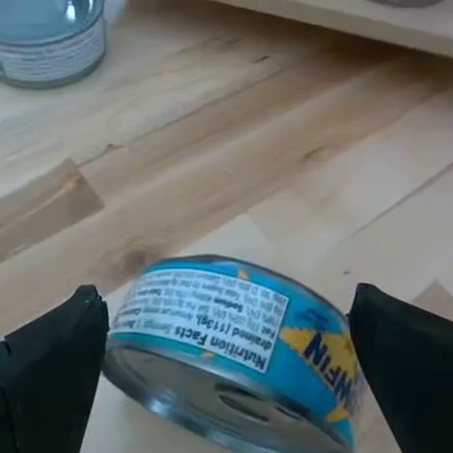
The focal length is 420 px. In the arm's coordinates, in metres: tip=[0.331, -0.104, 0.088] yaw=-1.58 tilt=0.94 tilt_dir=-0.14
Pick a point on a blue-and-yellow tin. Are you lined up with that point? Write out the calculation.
Blue-and-yellow tin: at (224, 348)
Spot straight below the gripper: (227, 308)
Offset right in the image: about -0.002 m
Offset up in the image: about -0.011 m
Image right, in the arm's axes = (cos(yaw), sin(yaw)) = (cos(-1.58), sin(-1.58)) = (-0.009, -1.000)
Image up, in the arm's axes = (-sin(yaw), cos(yaw)) = (1.000, -0.009)
Move = offset right * image right + offset up * image up = -0.002 * (-0.009, -1.000) + (-0.011) * (1.000, -0.009) = (-0.011, 0.002) m
New position = tip + move = (0.331, -0.104) + (-0.011, 0.002) = (0.320, -0.102) m
Distance to move = sqrt((-0.011)^2 + 0.002^2) = 0.011 m
Lined up (within 0.02 m)? 0.011 < 0.02, so yes
